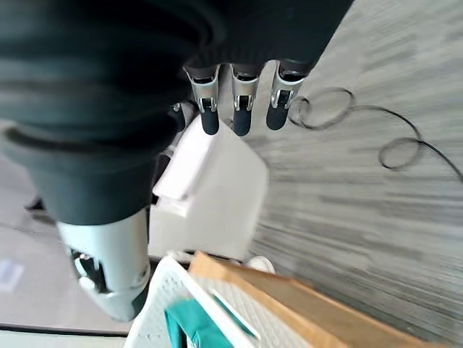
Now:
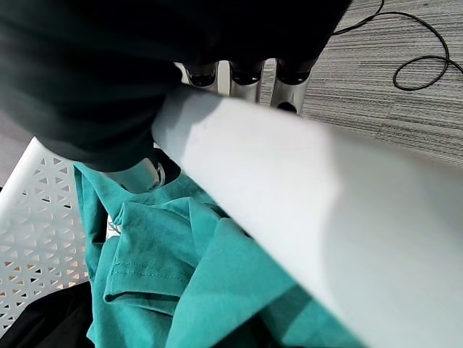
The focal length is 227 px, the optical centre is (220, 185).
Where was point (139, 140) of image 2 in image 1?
on the gripper
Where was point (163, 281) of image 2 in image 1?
out of view
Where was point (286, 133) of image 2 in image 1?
out of view
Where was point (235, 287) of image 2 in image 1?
out of view
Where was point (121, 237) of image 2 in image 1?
out of view
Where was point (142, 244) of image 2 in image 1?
out of view
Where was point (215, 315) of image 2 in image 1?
out of view
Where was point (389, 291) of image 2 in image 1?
out of view
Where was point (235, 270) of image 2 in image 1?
out of view
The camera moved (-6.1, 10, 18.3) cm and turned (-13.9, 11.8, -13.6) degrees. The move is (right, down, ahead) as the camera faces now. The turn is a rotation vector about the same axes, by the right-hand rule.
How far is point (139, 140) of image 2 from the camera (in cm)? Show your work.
In image 1: it moves with the camera, so can't triangulate
Depth ~ 7.8 cm
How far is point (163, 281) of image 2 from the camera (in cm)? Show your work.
In image 1: out of view, so can't triangulate
Depth ~ 12.5 cm
